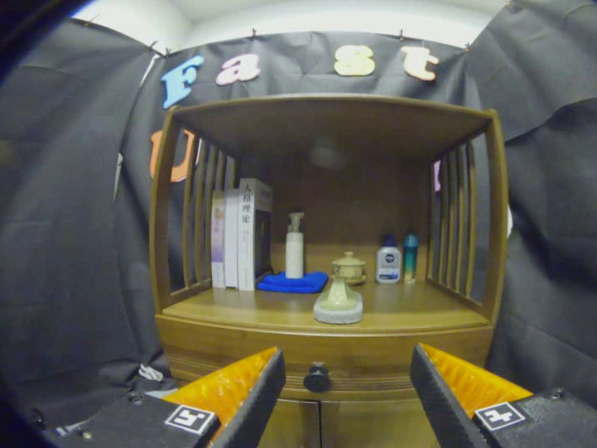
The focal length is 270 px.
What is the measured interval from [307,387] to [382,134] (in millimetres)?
519

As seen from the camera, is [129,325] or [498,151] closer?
[498,151]

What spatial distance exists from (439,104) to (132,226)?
1283mm

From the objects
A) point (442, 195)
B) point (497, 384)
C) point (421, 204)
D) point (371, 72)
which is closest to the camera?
point (497, 384)

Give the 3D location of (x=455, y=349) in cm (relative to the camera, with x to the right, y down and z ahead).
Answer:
(22.3, 20.9, 29.7)

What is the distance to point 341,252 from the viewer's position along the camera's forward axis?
68.4 cm

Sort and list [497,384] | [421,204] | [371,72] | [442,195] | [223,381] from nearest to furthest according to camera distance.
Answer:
[497,384] < [223,381] < [442,195] < [421,204] < [371,72]

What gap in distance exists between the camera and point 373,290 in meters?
0.563

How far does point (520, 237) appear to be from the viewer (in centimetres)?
74.5

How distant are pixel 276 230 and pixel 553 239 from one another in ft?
2.841

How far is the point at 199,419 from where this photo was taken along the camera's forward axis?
0.061 meters

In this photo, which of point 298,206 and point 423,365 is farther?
point 298,206

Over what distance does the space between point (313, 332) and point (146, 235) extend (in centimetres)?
107.1

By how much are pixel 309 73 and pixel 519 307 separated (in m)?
1.455

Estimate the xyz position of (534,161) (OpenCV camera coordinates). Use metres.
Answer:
(0.793, -0.281, 0.626)

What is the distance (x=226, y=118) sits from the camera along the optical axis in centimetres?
43.2

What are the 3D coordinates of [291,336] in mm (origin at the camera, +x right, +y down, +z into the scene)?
(-16, 176, 338)

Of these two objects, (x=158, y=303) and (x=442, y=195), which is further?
(x=442, y=195)

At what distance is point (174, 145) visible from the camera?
41.4cm

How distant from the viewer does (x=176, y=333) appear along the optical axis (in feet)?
1.190

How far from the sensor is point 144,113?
107.5 centimetres

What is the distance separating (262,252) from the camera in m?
0.637

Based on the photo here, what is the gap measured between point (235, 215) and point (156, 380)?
119.6cm
